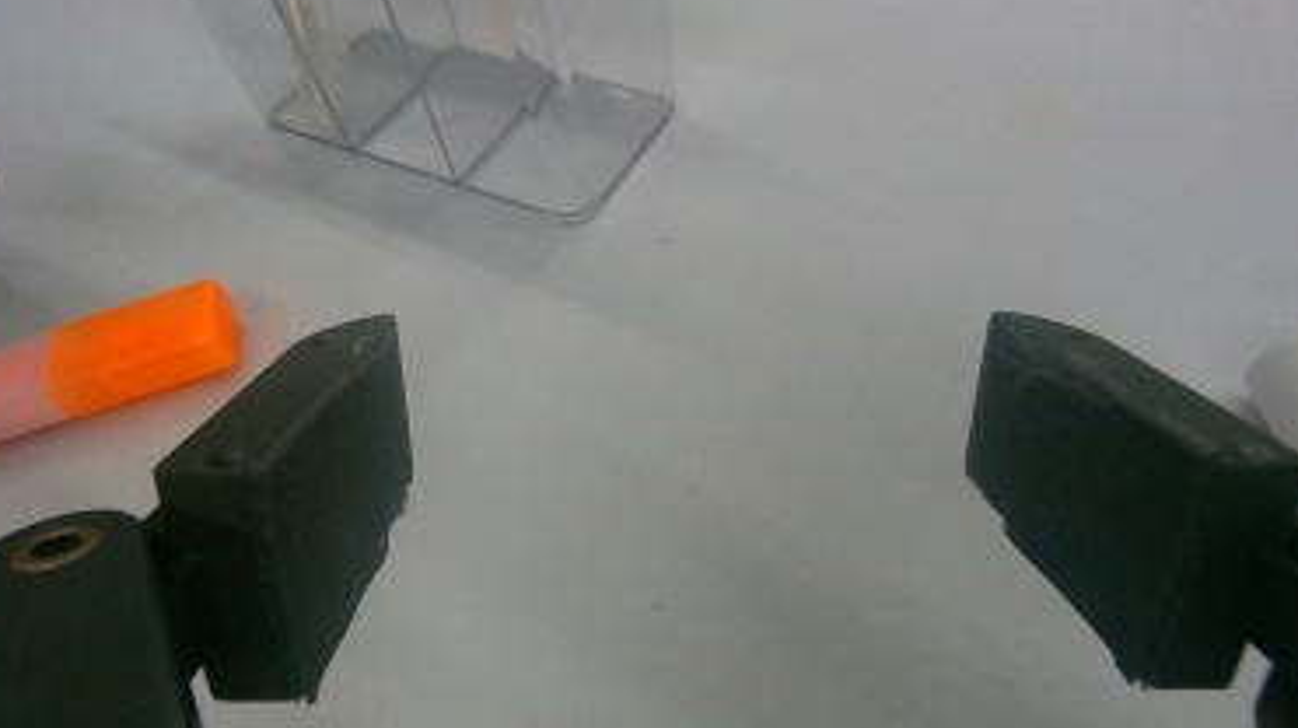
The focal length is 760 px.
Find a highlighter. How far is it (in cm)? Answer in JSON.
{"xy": [159, 341], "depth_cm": 17.8}
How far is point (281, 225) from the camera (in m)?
0.220
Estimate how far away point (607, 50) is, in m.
0.189
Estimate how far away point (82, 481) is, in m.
0.175
